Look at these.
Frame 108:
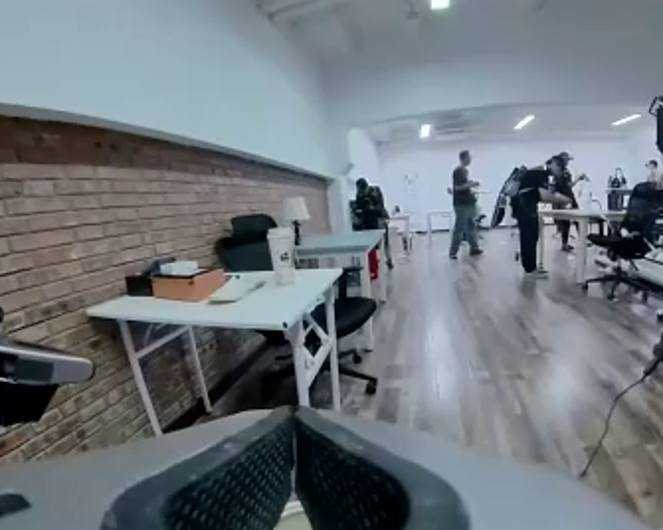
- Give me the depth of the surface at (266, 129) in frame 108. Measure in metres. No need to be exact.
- It's about 2.1 meters away.
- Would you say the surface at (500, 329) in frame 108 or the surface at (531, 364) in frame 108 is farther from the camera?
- The surface at (500, 329) in frame 108 is farther.
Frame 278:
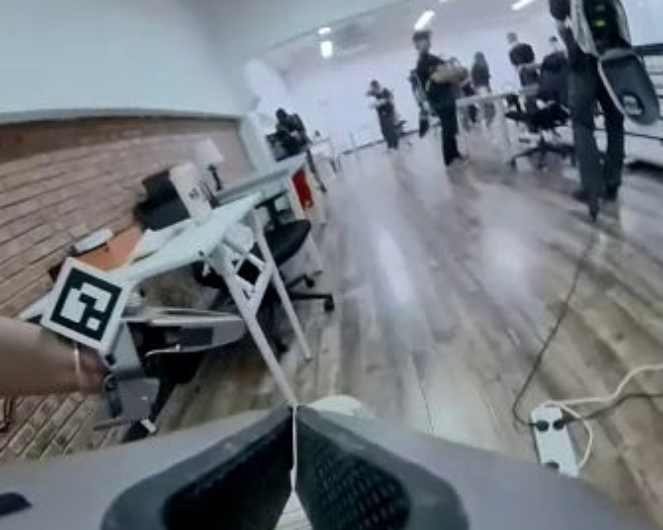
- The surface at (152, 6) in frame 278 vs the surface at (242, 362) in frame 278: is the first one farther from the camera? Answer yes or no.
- yes
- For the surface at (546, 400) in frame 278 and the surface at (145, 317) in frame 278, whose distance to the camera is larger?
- The surface at (546, 400) in frame 278.
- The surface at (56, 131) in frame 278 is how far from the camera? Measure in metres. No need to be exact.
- Its depth is about 1.0 meters.
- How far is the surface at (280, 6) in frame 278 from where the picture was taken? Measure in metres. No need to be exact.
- Estimated at 2.8 meters.
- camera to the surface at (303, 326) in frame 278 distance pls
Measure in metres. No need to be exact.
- About 1.6 meters.
